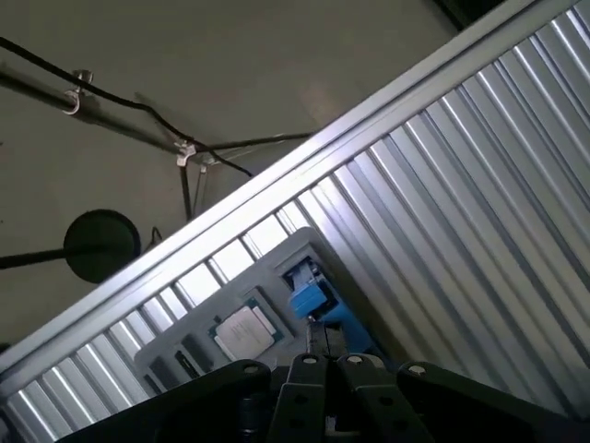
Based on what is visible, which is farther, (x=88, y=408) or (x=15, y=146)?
(x=15, y=146)

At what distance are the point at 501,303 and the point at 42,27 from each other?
1489 mm

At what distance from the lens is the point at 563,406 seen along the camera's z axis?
0.335m

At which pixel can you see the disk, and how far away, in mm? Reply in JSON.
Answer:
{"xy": [314, 300], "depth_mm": 187}

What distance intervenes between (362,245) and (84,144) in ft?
3.742

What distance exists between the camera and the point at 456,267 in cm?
33.8

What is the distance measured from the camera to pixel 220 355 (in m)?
0.326

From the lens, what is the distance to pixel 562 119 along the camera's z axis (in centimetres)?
33.6

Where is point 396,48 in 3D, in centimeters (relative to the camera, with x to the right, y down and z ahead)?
(31.7, -55.1, 112.3)

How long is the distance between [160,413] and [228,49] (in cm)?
122.9

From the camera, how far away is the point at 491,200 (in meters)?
0.337

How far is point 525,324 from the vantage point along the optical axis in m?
0.336

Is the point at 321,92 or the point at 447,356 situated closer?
the point at 447,356

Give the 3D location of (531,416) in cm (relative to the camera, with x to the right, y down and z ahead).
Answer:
(5.7, 4.6, 8.7)

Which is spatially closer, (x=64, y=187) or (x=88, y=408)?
(x=88, y=408)

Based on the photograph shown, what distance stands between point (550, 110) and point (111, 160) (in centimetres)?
116.9

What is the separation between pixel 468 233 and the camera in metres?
0.338

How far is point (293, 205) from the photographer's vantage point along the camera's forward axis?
34.0cm
